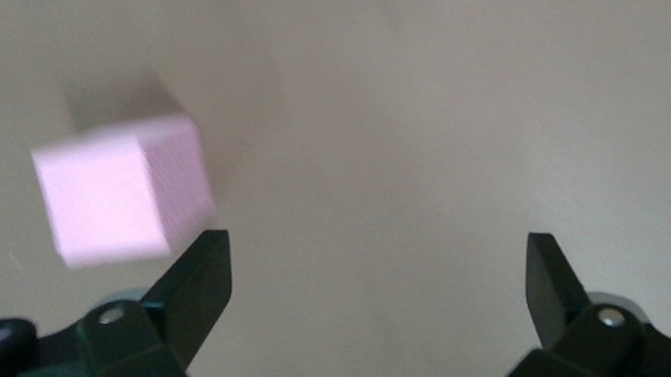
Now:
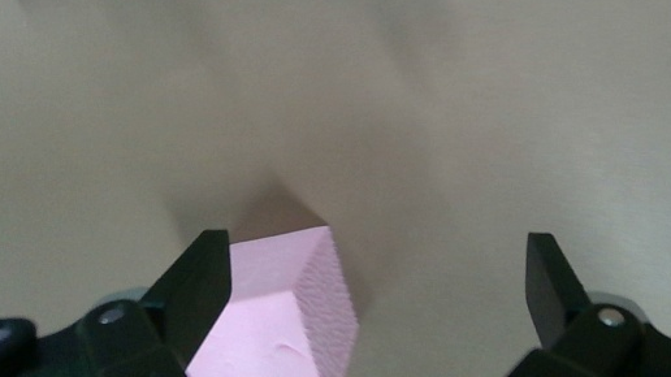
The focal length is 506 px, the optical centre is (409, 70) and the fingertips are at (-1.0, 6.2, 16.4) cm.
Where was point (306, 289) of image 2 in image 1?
[157, 153]
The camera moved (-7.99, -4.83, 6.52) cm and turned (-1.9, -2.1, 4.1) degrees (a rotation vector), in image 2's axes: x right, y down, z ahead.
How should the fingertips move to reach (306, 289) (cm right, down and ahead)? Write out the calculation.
In image 1: (157, 153)
Lens distortion: small
With the camera's turn undone = (157, 153) rotated by (1.9, 2.1, -4.1) degrees = (187, 151)
Disparity in y = 151 - 289 = -138 px
Pixels from centre = 151 - 70 = 81 px
Depth = (focal length * move down - pixels from centre * move ahead) / disparity = (506 * (-4.83) - 81 * 6.52) / (-138) = (-2443.98 - 528.12) / (-138) = -2972.1 / (-138) = 21.5 cm
Right of the camera = (x - centre x) * depth / focal length = (306 - 409) * 21.5 / 506 = -4.4 cm
Down from the camera = (y - centre y) * depth / focal length = (289 - 70) * 21.5 / 506 = 9.3 cm
Offset = (right, down, depth) - fingertips = (-4.4, 9.3, 21.5) - (-1.0, 6.2, 16.4) = (-3.4, 3.1, 5.1) cm
Between the fingers? no
